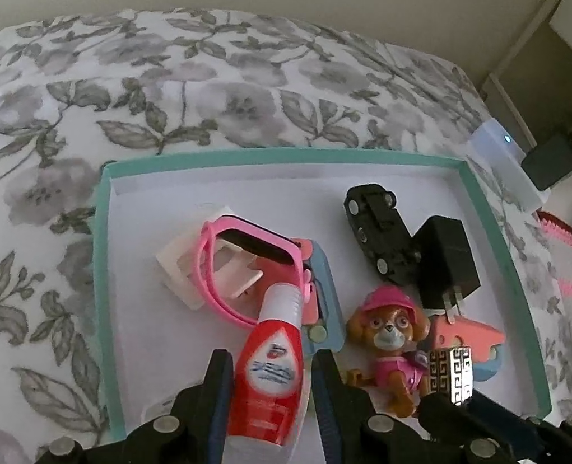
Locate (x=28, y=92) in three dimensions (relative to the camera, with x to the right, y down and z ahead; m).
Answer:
(-0.226, -0.135, 0.228)

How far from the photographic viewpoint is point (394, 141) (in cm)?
30.2

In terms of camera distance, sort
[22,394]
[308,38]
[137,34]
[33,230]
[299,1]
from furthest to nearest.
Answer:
[299,1] > [308,38] > [137,34] > [33,230] > [22,394]

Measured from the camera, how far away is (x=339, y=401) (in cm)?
8.6

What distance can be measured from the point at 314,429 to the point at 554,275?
320 mm

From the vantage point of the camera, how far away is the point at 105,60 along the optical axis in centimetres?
27.9

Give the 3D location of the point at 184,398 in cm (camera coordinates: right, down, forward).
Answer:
(-2.9, 4.8, 8.8)

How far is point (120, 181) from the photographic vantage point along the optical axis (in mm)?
202

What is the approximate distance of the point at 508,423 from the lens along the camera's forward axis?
0.385 feet

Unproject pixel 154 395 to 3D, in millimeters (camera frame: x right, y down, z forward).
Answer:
(-71, 88, 161)

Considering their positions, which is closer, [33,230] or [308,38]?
[33,230]

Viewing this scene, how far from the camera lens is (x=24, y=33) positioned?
0.287 meters

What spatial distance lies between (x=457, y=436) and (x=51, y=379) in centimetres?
21.3

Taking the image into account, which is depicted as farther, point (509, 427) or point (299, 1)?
point (299, 1)

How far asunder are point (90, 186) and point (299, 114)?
177 mm

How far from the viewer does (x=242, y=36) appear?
0.339 metres

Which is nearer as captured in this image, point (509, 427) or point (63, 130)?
point (509, 427)

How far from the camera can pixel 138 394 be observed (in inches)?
6.27

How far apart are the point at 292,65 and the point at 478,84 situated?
0.411 m

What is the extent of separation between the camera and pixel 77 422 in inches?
5.64

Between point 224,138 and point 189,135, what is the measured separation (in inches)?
1.08

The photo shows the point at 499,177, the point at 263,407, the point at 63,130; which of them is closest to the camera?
the point at 263,407

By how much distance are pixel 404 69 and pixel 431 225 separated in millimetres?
280
